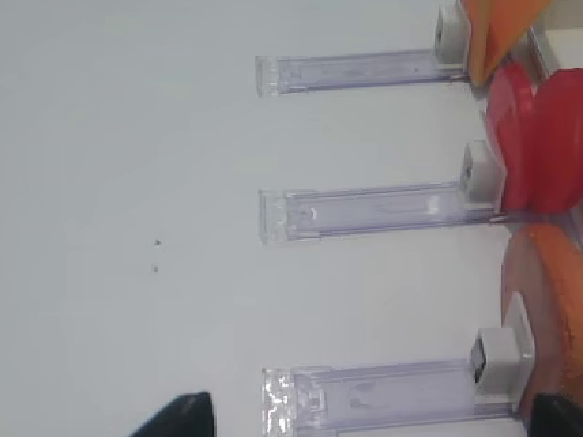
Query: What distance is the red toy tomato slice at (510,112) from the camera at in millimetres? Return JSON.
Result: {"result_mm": 364}
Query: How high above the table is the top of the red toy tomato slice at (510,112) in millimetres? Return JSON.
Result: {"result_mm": 81}
